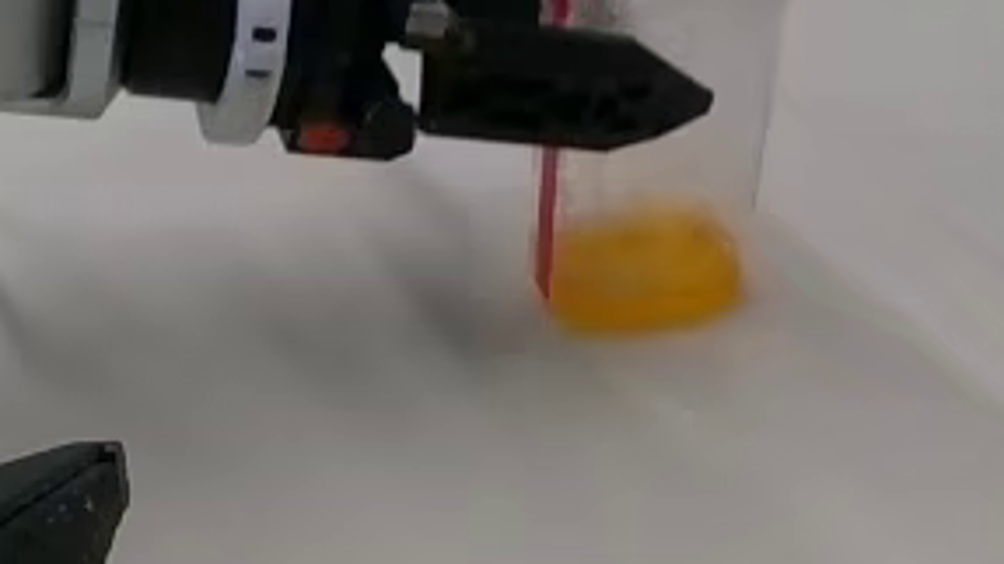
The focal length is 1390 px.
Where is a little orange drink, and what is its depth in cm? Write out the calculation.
Location: (638, 267)
Endpoints: (548, 4), (782, 14)
Size in pixels = √((782 − 548)² + (14 − 4)²) = 234 px
True size ≈ 5.8 cm
Distance from the camera = focal length × true size ÷ size in pixels = 1390 × 5.8 ÷ 234 = 34.5 cm
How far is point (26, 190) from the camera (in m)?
0.427
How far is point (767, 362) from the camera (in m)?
0.368
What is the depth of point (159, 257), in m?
0.400
